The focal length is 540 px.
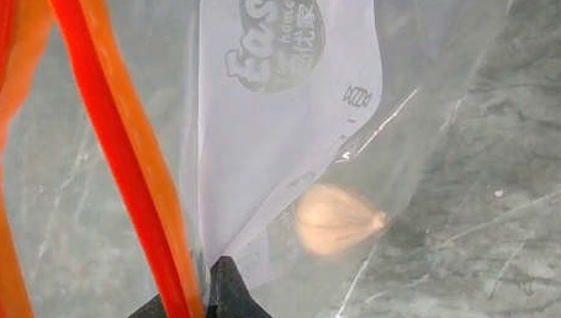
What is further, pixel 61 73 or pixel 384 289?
pixel 61 73

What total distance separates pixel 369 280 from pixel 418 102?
12.1 centimetres

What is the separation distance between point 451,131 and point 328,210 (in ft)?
0.308

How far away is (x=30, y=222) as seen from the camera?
50.9 centimetres

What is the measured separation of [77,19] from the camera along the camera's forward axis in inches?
2.83

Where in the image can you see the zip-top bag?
(290, 93)

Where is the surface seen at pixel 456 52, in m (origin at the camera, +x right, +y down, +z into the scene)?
(0.110, -0.066, 0.354)

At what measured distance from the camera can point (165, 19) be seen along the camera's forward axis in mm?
455

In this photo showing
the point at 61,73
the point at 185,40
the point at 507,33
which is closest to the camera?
the point at 507,33

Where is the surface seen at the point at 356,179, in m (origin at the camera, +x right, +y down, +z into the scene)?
(0.051, 0.014, 0.369)

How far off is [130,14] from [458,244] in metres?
0.332

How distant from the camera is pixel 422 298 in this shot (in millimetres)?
347

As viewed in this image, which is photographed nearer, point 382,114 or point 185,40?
point 382,114

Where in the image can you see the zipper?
[105, 117]

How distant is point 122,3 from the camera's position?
47.8 centimetres

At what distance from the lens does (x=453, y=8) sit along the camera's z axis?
356 millimetres

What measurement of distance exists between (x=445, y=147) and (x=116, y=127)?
30.3cm

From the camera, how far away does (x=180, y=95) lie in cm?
44.0

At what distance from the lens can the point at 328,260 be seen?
37.5 cm
